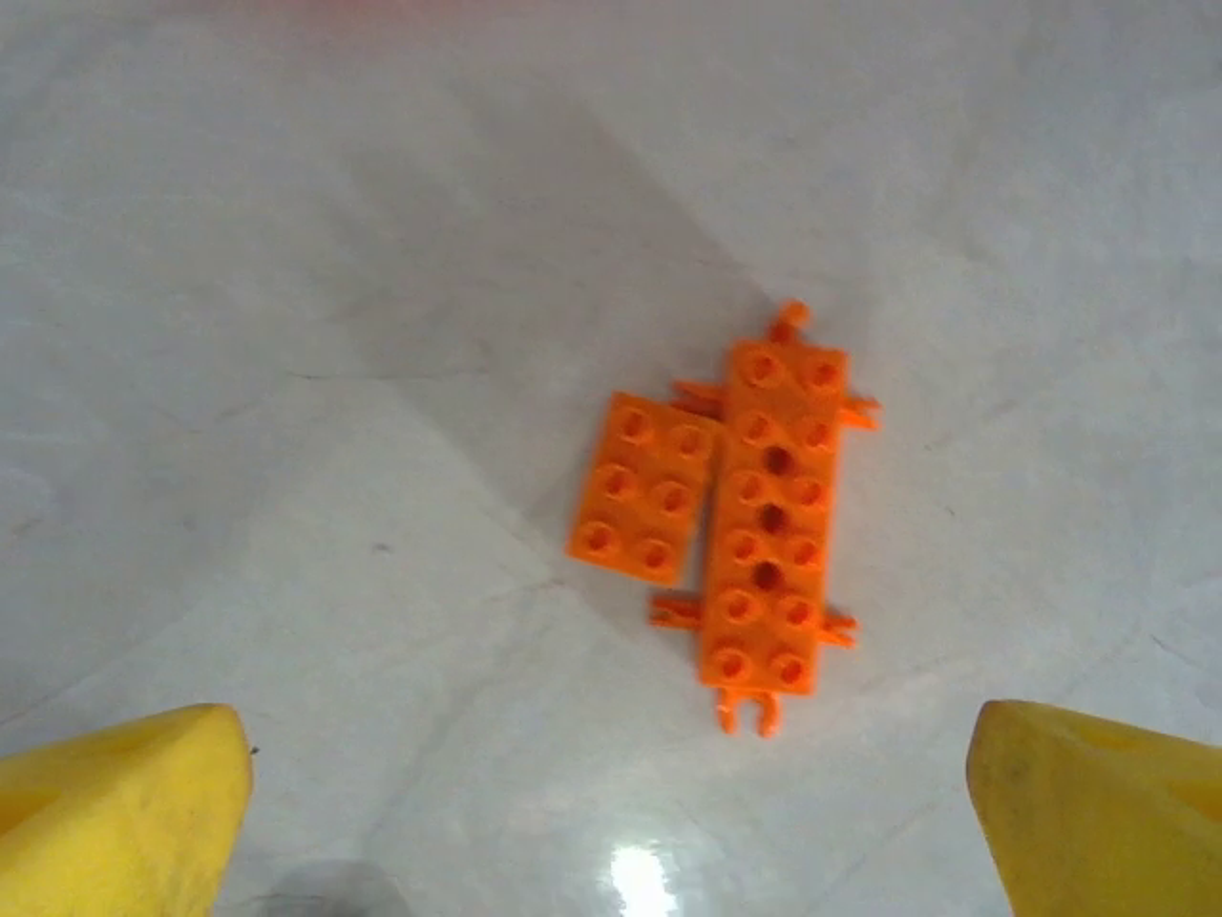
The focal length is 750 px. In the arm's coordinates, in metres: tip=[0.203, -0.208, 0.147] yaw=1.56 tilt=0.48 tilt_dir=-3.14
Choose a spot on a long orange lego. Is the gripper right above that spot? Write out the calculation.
Long orange lego: pixel (760, 619)
Where the gripper would land: (605, 592)
Gap right in the picture: about 0.042 m
Gap up in the picture: about -0.006 m
Picture right, in the arm's axes = (cos(yaw), sin(yaw)) = (cos(1.56), sin(1.56)) = (0.011, 1.000)
Picture up, in the arm's axes = (-sin(yaw), cos(yaw)) = (-1.000, 0.011)
Move = gap right * picture right + gap up * picture up = 0.042 * (0.011, 1.000) + (-0.006) * (-1.000, 0.011) = (0.006, 0.042) m
Goal = tip + move = (0.203, -0.208) + (0.006, 0.042) = (0.209, -0.166) m
Length of the move = sqrt(0.006^2 + 0.042^2) = 0.042 m
Lined up (within 0.02 m)? 0.042 >= 0.02, so no
